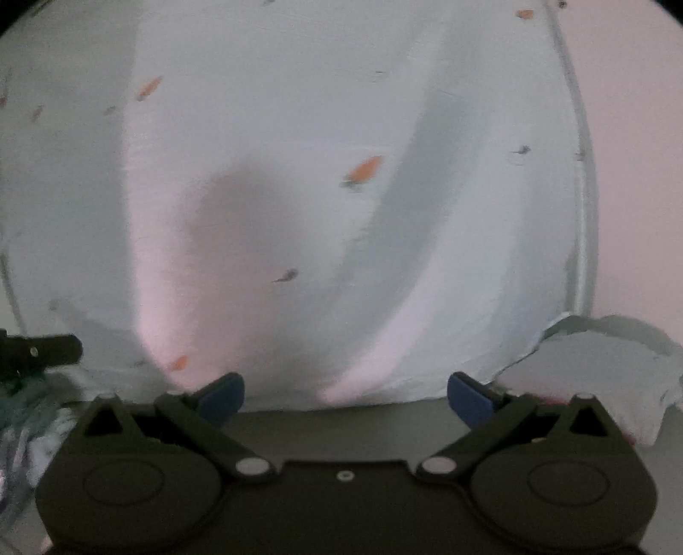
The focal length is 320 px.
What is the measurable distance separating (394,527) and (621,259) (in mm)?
720

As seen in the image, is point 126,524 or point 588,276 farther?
point 588,276

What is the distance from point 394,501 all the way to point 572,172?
666 millimetres

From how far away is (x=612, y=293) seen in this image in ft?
1.636

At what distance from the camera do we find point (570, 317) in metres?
0.552

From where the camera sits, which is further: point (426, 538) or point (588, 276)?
point (588, 276)

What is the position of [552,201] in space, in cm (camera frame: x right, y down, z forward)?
(37.4, -17.6, 48.1)

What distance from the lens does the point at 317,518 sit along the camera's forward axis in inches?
1.68

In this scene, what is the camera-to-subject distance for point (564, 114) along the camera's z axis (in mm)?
432

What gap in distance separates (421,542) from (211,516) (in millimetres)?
34

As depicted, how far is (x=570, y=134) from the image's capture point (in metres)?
0.448

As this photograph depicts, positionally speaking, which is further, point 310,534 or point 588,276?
point 588,276

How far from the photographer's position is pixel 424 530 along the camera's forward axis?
0.129 feet

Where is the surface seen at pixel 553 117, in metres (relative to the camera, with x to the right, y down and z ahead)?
(0.380, -0.333, 0.430)

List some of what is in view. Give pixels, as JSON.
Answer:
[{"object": "crumpled white garment", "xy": [598, 375]}]

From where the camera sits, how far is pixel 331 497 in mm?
48

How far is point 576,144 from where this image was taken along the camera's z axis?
17.95 inches

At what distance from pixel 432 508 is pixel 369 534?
1.2 cm
